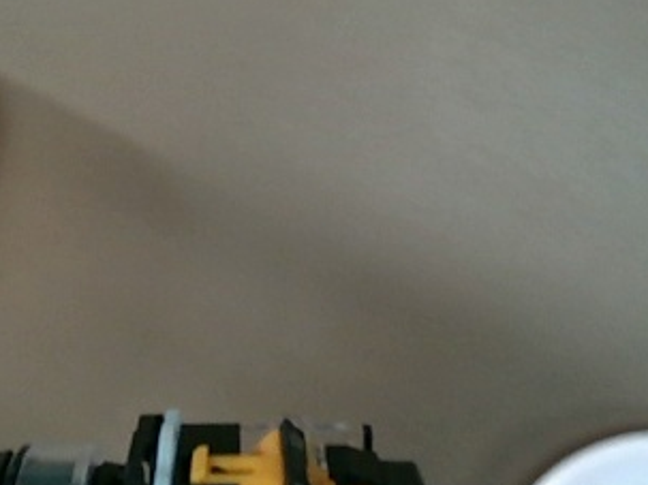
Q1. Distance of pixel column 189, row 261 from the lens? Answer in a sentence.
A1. The distance from the camera to pixel column 189, row 261 is 19.6in.

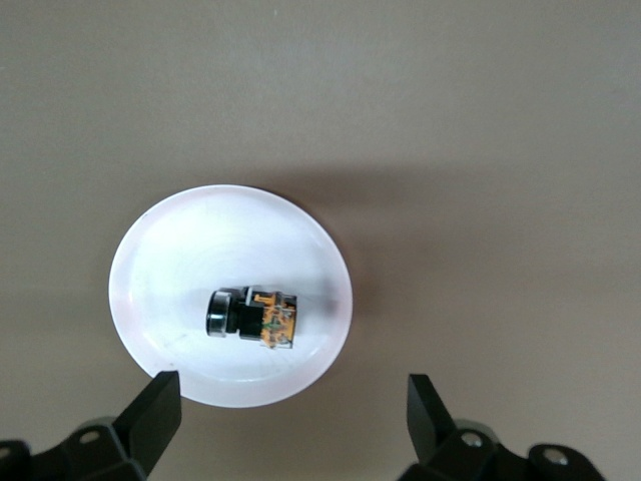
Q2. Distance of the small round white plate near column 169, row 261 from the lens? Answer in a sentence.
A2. The distance from the camera to the small round white plate near column 169, row 261 is 12.0in.

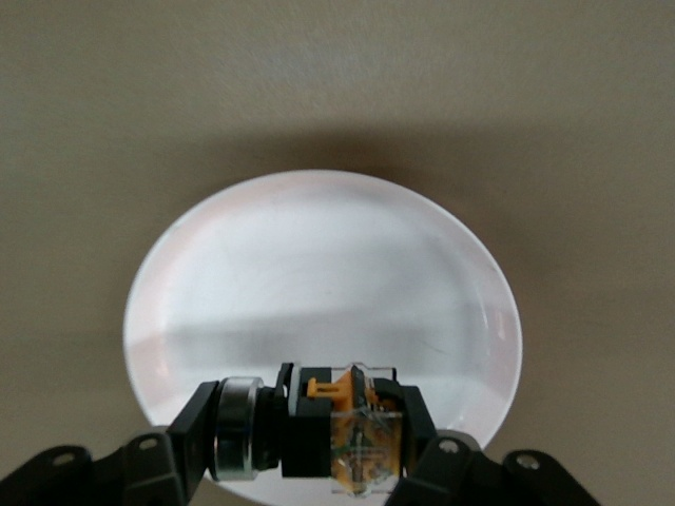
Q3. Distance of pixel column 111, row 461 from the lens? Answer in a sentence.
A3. The distance from the camera to pixel column 111, row 461 is 4.4in.

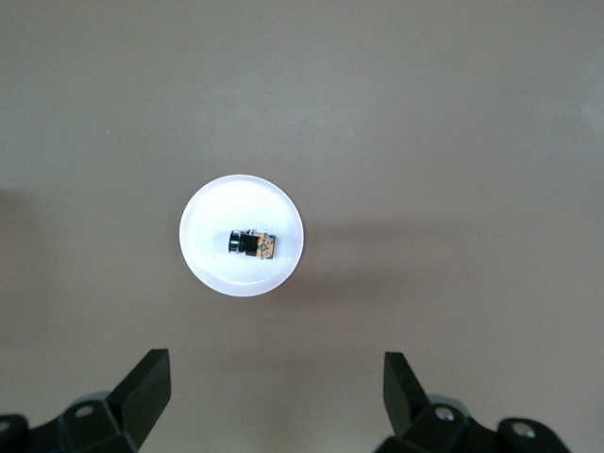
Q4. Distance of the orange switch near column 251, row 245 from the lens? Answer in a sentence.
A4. The distance from the camera to the orange switch near column 251, row 245 is 21.2in.

